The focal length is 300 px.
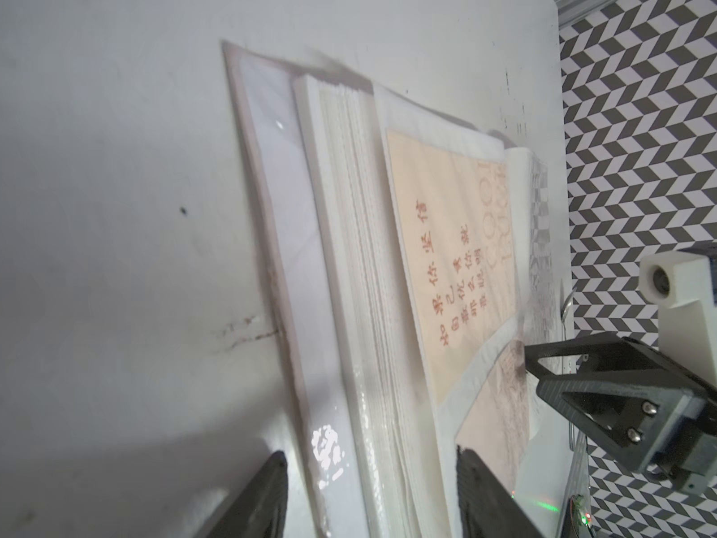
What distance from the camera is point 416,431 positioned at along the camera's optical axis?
0.500ft

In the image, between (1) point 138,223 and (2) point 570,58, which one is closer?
(1) point 138,223

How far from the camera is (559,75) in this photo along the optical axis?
22.74 inches

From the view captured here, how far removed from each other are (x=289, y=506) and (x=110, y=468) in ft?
0.20

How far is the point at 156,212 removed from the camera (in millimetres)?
74

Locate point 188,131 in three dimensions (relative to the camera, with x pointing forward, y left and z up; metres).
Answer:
(0.080, 0.047, 0.035)

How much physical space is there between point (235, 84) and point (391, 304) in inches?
3.82

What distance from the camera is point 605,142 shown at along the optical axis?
1.934 ft

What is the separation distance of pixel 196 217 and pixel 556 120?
0.65 m

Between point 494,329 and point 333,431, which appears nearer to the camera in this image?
point 333,431

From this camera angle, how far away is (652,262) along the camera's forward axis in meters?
0.22

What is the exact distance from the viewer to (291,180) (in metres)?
0.10

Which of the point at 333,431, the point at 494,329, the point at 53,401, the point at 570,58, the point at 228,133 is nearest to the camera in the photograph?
the point at 53,401

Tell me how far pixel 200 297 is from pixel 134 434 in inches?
1.36

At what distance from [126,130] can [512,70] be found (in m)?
0.38

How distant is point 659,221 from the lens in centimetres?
57.4

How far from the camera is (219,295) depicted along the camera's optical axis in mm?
87

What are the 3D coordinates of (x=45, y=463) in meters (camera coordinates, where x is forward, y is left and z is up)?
(0.058, 0.066, -0.038)

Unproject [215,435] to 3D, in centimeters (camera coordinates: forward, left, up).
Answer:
(8.6, 4.2, -4.6)

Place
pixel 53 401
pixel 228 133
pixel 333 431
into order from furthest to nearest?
1. pixel 333 431
2. pixel 228 133
3. pixel 53 401

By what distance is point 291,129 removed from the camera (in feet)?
0.33

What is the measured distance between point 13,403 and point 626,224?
79.8 centimetres

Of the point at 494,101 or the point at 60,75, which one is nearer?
the point at 60,75
